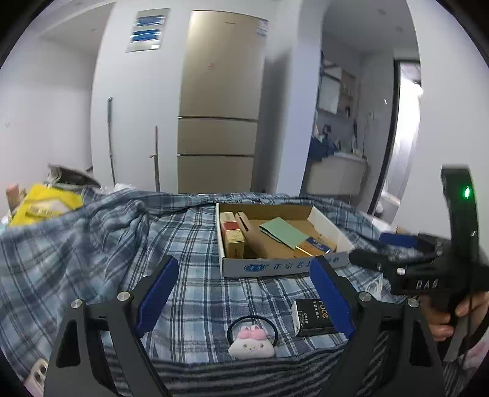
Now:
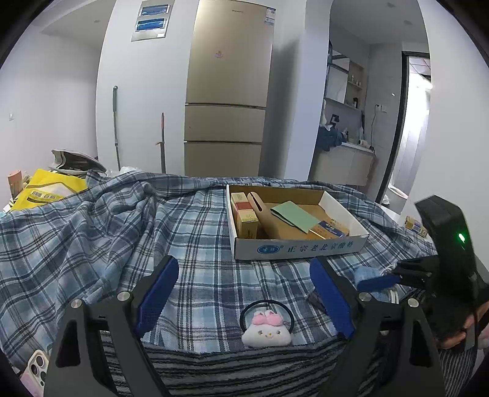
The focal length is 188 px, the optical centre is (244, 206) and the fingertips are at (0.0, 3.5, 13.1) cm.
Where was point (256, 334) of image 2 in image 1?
[241, 347]
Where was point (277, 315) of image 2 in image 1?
[261, 330]
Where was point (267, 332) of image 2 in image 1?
[252, 345]
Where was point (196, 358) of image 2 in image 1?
[186, 368]
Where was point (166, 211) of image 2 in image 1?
[158, 229]
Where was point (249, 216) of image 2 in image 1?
[236, 236]
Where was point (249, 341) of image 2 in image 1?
[235, 353]
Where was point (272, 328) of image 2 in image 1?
[256, 342]
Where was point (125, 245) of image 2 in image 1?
[120, 263]
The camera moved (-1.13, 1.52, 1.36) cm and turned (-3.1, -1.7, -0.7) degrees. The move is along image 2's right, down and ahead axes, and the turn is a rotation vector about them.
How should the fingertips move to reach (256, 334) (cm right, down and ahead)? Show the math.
Match in image 1: (241, 347)
Lens distortion: too large to triangulate
Depth: about 14.2 cm
Right of the camera: about 1.1 cm
Down from the camera: about 11.6 cm
Offset = (right, down, depth) - fingertips = (1.1, 11.6, 14.2) - (0.0, 3.5, 13.1) = (1.1, 8.1, 1.1) cm
Would closing now pinch that exact spot? no
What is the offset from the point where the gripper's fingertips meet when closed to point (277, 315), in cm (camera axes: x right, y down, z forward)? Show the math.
Match in image 1: (261, 330)
Lens distortion: too large to triangulate
Depth: about 16.1 cm
Right of the camera: about 3.2 cm
Down from the camera: about 10.8 cm
Offset = (right, down, depth) - fingertips = (3.2, 10.8, 16.1) - (0.0, 3.5, 13.1) = (3.2, 7.3, 3.0) cm
Would closing now pinch that exact spot? no
